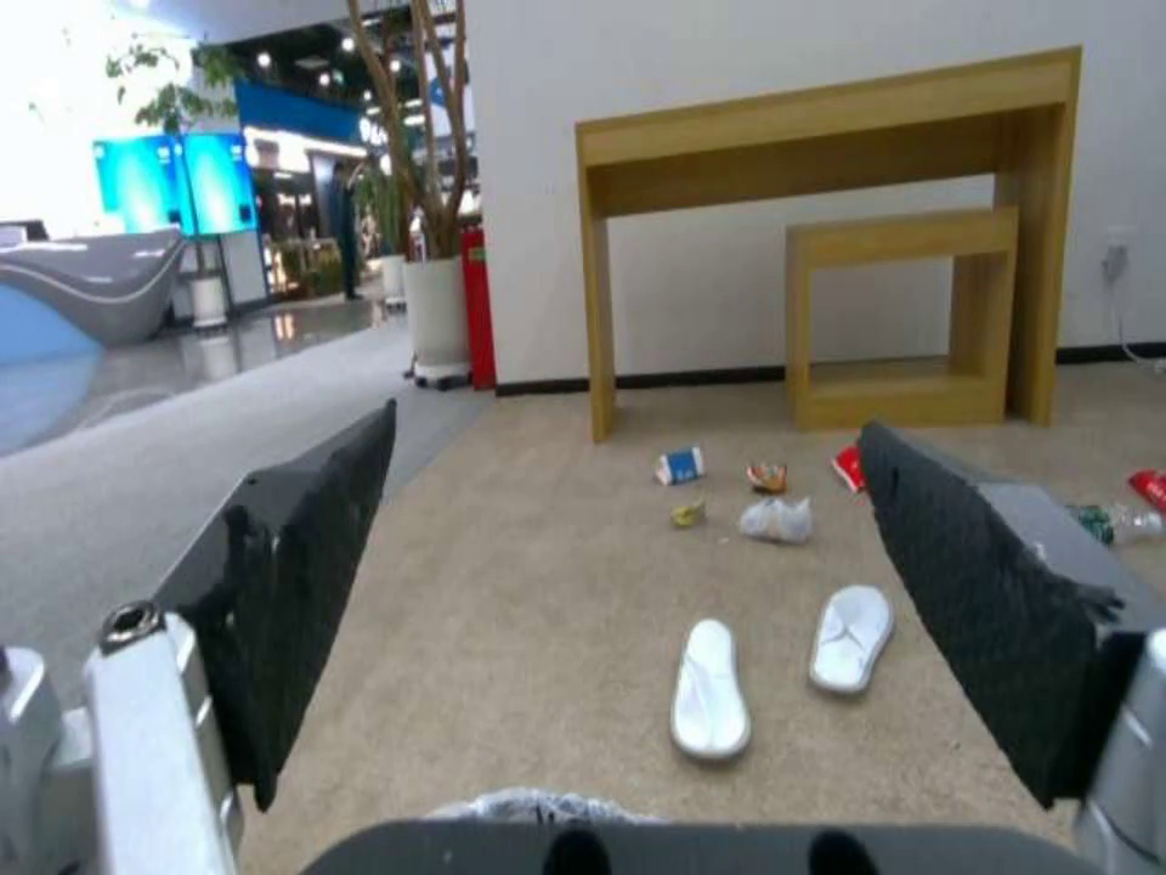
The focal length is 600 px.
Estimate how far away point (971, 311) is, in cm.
175.2
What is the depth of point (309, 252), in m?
6.742
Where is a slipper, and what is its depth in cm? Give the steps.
Position in the image: (711, 718)
Edges: (677, 689), (739, 689)
Span in the image = 739 - 677 = 62 px
Actual span: about 8.0 cm
Depth = focal length * actual span / span in the image = 600 * 8.0 / 62 = 77.4 cm
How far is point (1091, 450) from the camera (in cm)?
130.0
